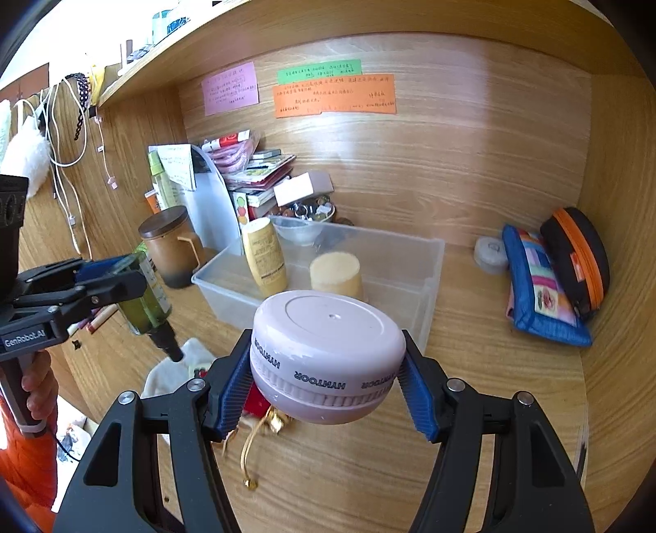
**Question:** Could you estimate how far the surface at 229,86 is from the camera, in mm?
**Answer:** It's roughly 363 mm from the lens.

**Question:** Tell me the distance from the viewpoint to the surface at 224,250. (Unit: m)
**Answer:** Roughly 0.307 m.

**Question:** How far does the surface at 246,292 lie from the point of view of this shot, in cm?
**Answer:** Depth: 35.2 cm.

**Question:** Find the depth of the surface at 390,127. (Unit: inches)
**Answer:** 12.8 in or so.

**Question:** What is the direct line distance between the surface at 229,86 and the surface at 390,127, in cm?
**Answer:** It comes to 31.6 cm.

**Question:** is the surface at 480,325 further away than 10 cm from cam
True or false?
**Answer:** True

